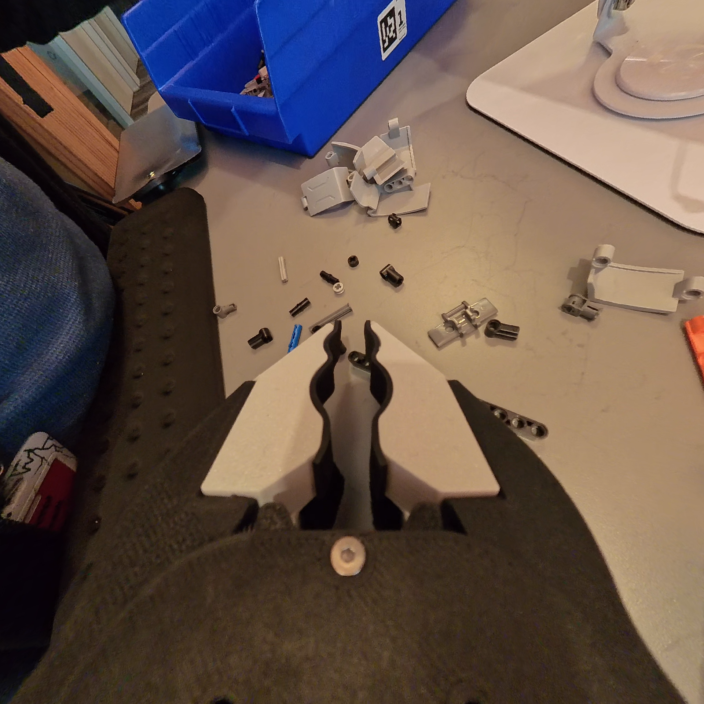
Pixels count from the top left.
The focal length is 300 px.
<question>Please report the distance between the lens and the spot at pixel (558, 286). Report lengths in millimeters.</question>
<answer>161 mm</answer>
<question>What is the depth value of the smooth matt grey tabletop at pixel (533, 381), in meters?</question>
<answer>0.146 m</answer>
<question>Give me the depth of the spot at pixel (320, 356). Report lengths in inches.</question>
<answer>4.1 in</answer>
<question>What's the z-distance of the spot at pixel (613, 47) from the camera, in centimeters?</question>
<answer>20.8 cm</answer>
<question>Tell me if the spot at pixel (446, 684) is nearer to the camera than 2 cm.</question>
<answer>no</answer>
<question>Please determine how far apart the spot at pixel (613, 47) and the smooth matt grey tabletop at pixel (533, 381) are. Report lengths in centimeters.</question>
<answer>25.5 cm</answer>
